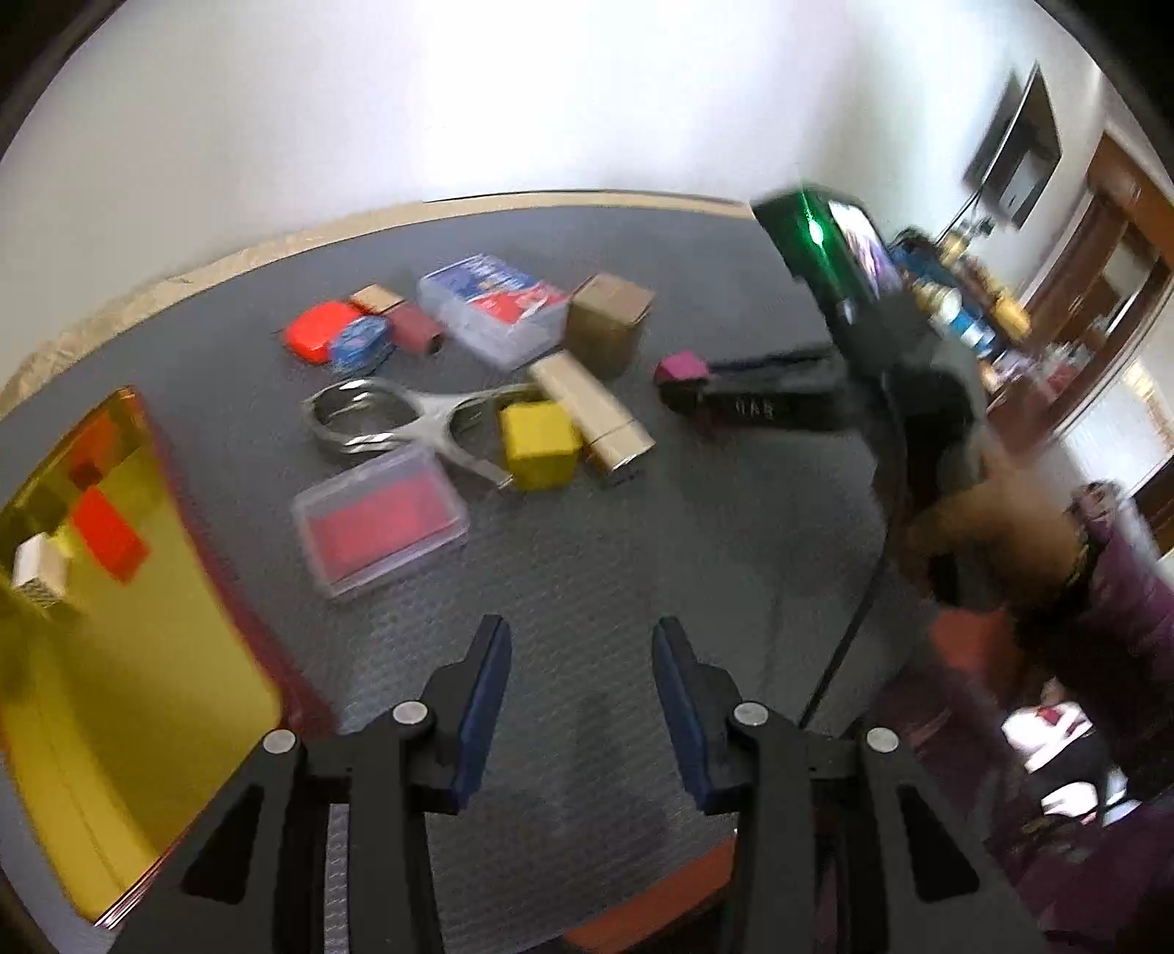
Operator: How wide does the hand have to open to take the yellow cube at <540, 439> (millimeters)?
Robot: 39 mm or so.
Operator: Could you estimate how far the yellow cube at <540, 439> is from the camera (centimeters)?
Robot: It's roughly 22.6 cm from the lens.
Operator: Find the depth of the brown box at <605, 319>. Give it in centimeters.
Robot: I'd say 26.9 cm.
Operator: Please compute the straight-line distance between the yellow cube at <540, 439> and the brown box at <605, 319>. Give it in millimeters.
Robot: Straight line: 101 mm.
